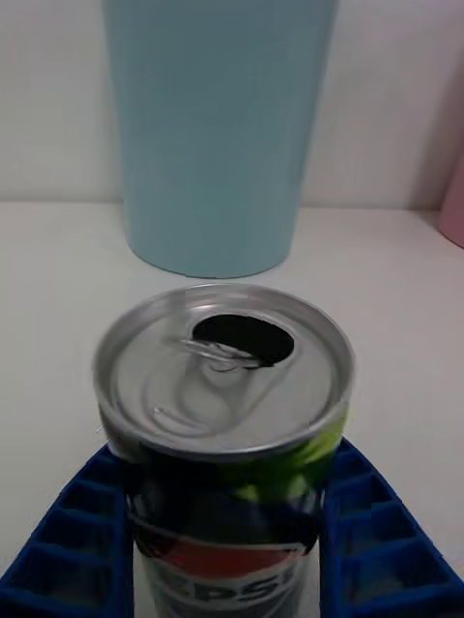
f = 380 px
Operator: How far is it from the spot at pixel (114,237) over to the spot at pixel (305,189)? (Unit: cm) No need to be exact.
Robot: Around 21 centimetres
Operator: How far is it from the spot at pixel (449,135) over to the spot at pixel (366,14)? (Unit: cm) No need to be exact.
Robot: Around 15 centimetres
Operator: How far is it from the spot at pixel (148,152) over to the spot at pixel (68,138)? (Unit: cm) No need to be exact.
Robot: Around 17 centimetres
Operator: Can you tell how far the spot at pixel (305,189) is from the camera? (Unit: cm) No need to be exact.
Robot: Around 42 centimetres
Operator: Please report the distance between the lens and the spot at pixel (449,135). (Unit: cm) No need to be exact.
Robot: Around 40 centimetres
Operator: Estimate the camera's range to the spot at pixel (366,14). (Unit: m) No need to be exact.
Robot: Around 0.33 metres
